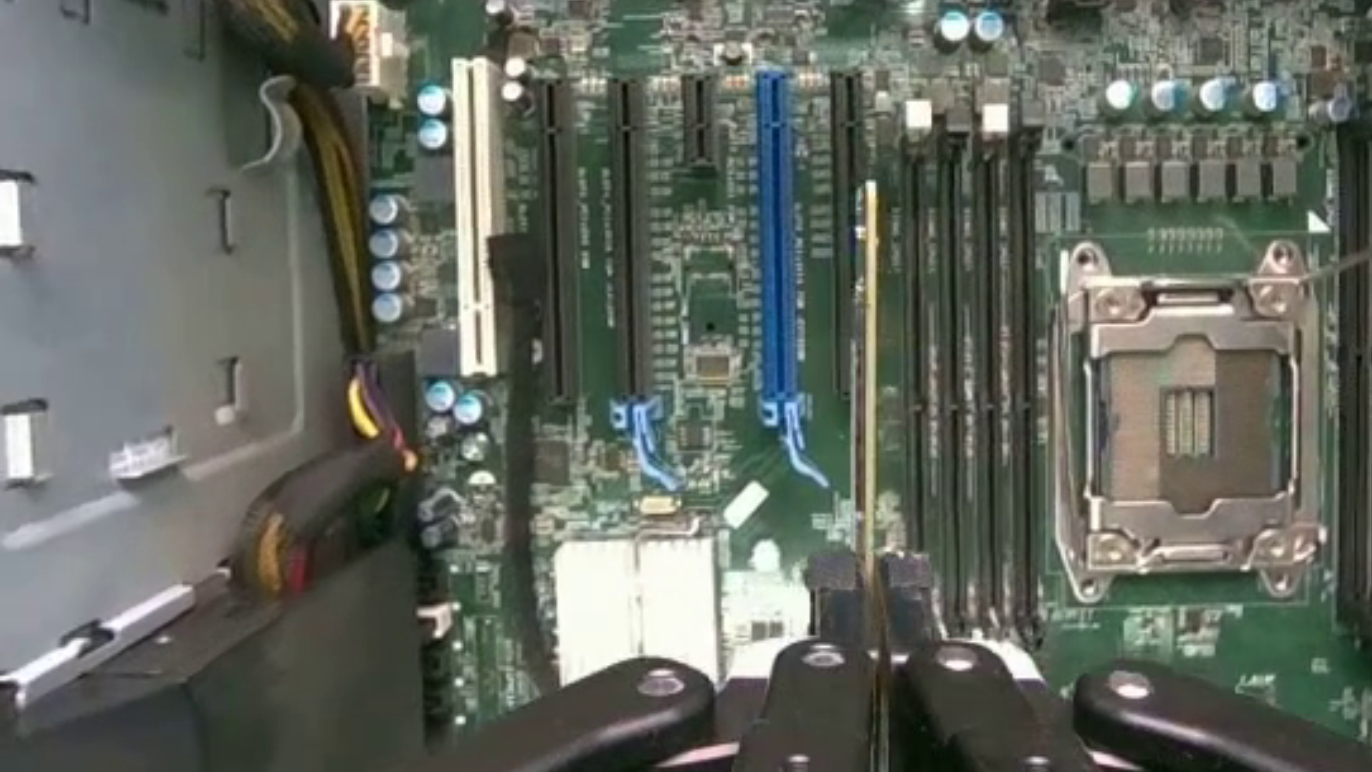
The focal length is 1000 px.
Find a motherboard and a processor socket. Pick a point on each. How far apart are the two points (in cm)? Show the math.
Motherboard: at (925, 231), depth ≈ 28.1 cm
Processor socket: at (1183, 380), depth ≈ 28.2 cm
Offset in the image plane ≈ 8.5 cm
Depth offset = 28.2 − 28.1 = 0.1 cm
Straight-line distance = √(offset in the image plane² + depth offset²) = √(8.5² + 0.1²) = 8.5 cm
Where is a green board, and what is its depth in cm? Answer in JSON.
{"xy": [654, 3], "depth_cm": 28.1}
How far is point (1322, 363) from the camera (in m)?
0.285
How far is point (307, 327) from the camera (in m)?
0.261
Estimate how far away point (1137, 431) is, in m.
0.283
